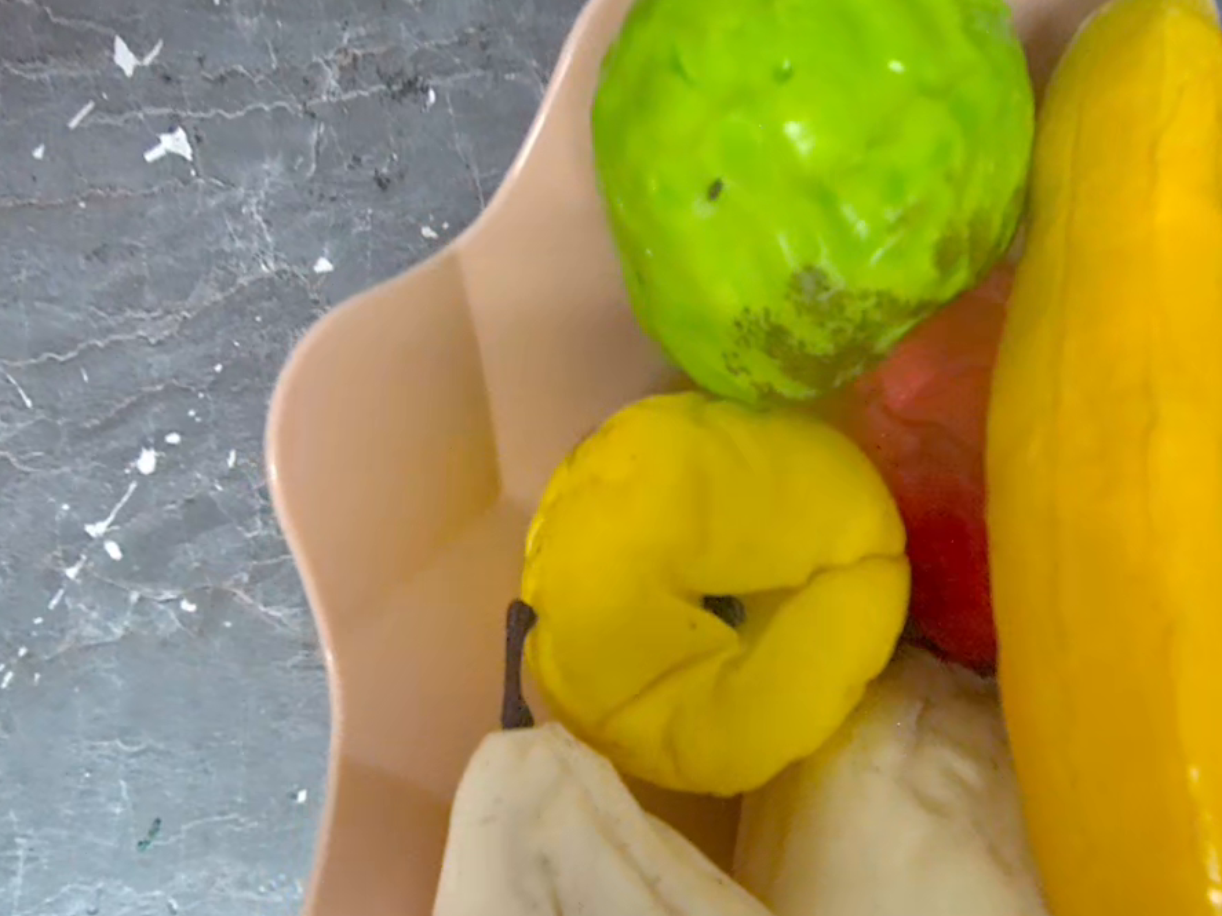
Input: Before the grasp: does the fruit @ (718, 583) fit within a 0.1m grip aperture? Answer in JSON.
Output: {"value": true}
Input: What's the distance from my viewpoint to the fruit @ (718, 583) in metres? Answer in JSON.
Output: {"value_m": 0.146}
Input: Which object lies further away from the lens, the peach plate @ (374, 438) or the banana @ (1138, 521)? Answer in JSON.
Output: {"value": "peach plate"}
